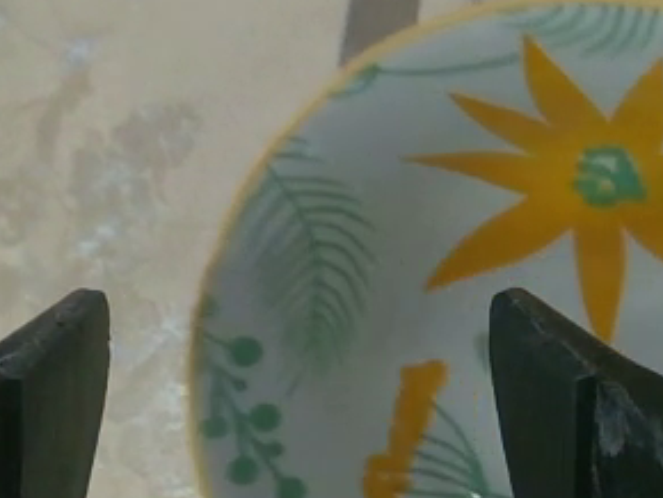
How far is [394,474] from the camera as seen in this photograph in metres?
0.17

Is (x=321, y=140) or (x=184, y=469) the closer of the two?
(x=321, y=140)

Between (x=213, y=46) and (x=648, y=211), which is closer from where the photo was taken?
(x=648, y=211)

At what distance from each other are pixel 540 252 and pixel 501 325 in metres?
0.03

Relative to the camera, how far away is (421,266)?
0.559ft

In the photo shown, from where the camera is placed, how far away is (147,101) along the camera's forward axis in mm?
301

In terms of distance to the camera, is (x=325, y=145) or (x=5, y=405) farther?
(x=325, y=145)

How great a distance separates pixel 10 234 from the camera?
33.0 centimetres

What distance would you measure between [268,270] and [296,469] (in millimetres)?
36

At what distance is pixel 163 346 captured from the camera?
292 millimetres

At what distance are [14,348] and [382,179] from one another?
70mm

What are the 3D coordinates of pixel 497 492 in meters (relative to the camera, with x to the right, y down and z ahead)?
(0.032, 0.047, 0.178)

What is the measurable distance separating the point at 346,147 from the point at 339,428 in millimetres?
53

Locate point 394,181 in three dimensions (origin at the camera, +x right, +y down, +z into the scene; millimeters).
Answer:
(11, -12, 158)

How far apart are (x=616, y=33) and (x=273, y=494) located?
0.309 ft

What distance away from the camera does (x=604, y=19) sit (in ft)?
0.42

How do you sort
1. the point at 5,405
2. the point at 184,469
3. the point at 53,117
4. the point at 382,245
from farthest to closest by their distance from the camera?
the point at 53,117
the point at 184,469
the point at 382,245
the point at 5,405

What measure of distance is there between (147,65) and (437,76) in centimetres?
18.2

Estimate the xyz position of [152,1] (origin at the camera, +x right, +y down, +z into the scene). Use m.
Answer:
(-0.061, -0.085, 0.302)

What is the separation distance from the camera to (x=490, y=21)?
13.3 centimetres

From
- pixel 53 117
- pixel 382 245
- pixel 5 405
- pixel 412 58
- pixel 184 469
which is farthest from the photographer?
pixel 53 117

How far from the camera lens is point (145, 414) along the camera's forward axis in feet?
0.96

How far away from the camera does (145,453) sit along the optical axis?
0.961 feet
